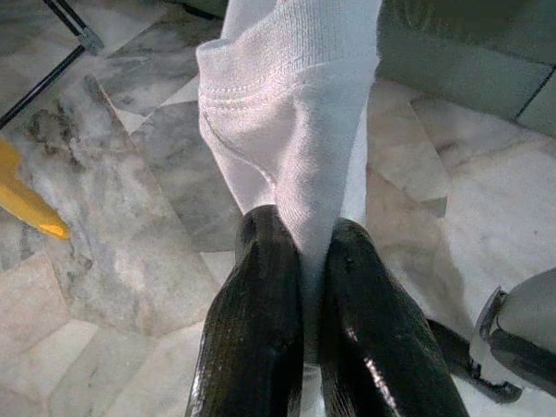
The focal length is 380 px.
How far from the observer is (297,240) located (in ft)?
0.24

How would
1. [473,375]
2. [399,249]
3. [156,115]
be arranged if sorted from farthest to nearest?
1. [156,115]
2. [399,249]
3. [473,375]

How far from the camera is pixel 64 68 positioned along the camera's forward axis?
109.1 centimetres

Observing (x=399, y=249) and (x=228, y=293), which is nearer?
(x=228, y=293)

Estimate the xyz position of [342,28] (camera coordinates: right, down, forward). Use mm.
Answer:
(11, -32, 66)

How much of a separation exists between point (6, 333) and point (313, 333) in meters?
0.98

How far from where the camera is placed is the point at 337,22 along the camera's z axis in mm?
66

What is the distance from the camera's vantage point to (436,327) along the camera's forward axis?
672 millimetres

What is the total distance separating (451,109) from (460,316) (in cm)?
51.0

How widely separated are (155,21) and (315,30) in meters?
1.32

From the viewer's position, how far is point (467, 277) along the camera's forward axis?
734 mm

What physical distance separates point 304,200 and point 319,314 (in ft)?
0.07

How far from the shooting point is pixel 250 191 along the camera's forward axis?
116 mm

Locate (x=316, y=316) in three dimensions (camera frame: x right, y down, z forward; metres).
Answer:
(0.007, 0.021, 0.072)

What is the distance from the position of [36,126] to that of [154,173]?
426 millimetres

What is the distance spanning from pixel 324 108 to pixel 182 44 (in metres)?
1.20

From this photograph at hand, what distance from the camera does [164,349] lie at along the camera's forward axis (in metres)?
0.75

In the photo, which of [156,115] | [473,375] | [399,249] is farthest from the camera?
[156,115]

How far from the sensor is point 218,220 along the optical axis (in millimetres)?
857

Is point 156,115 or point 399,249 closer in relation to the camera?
point 399,249

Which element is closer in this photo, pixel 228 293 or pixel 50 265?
pixel 228 293

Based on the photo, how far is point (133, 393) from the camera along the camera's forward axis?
719 millimetres

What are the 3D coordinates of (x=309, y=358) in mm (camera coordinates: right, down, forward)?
(6, 30, 74)
